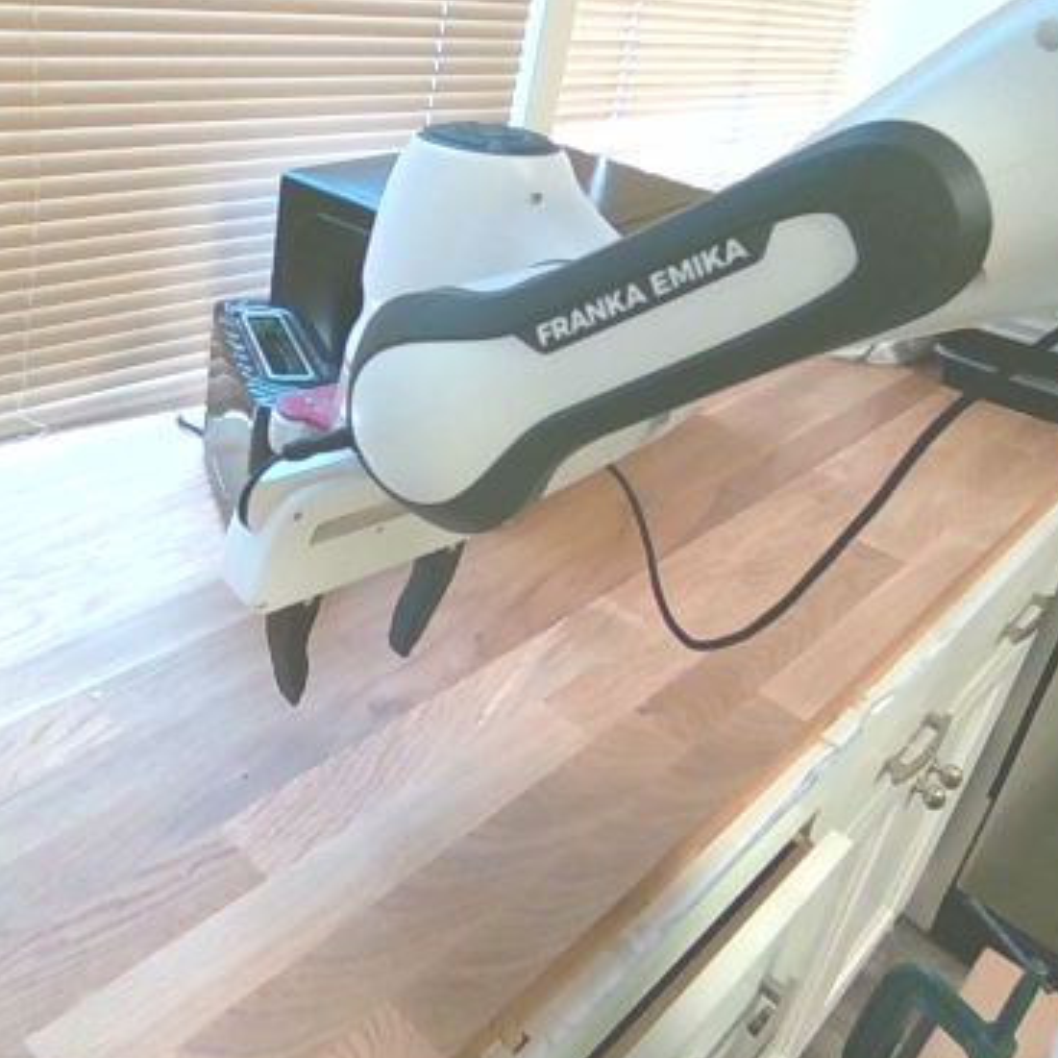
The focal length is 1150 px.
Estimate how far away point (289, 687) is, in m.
0.669
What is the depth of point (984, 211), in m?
0.343
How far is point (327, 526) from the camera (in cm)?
59.4
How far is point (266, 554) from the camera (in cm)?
57.1
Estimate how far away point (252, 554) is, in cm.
57.8
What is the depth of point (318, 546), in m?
0.594
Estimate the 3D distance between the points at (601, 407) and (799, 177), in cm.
10.3
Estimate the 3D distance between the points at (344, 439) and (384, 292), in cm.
8.2
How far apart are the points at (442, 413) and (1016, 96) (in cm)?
21.7
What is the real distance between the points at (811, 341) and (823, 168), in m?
0.054
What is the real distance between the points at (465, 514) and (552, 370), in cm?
7.4
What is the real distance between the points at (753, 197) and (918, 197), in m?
0.049
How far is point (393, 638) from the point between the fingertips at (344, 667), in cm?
4.1
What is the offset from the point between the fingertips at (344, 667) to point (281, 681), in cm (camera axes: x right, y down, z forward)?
-3.4, 0.0, -3.5
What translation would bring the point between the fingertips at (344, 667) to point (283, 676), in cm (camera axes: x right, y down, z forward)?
-3.1, -0.5, -4.1
